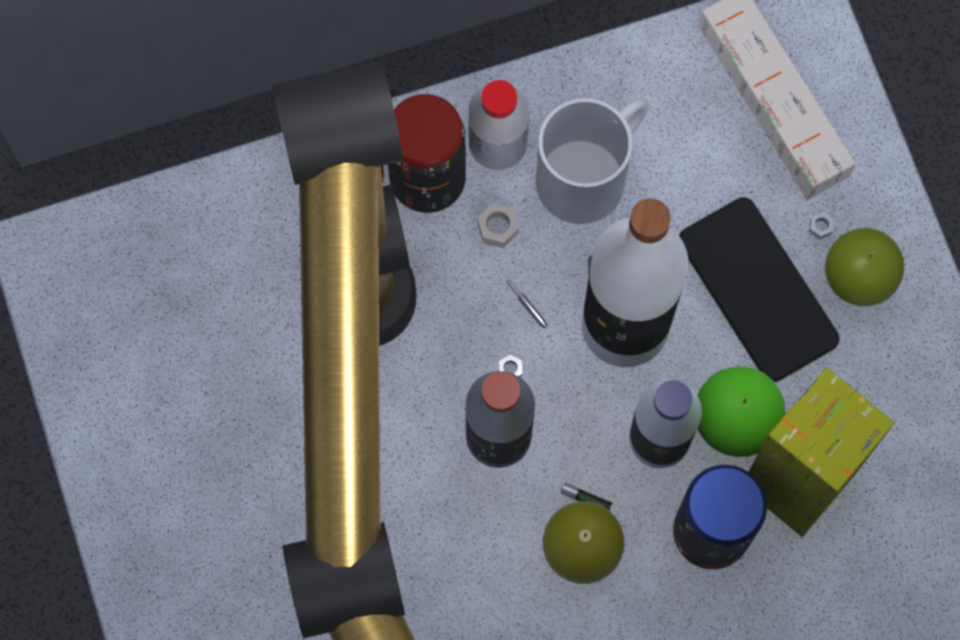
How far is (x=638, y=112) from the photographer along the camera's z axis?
2035 millimetres

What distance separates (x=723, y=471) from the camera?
1881mm

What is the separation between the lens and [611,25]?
2849 millimetres

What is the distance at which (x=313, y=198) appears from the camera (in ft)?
5.183

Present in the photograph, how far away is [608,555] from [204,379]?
381mm

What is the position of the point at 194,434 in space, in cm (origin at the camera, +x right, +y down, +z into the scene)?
(-24.3, 9.8, 201.3)

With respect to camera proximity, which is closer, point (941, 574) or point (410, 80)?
point (941, 574)

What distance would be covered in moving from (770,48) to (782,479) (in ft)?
1.340

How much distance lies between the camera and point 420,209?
2052mm

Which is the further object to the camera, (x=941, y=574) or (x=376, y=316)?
(x=941, y=574)

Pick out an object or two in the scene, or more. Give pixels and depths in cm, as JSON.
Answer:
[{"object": "bottle", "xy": [499, 419], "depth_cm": 187.7}]

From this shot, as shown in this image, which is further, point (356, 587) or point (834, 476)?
point (834, 476)

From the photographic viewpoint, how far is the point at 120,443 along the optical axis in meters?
2.011

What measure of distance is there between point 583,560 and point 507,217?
0.317 metres

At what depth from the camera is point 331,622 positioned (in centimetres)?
166.5

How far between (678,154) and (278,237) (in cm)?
35.9

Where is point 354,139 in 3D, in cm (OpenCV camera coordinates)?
(-8.3, -11.9, 155.6)

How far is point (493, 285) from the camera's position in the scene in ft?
6.722
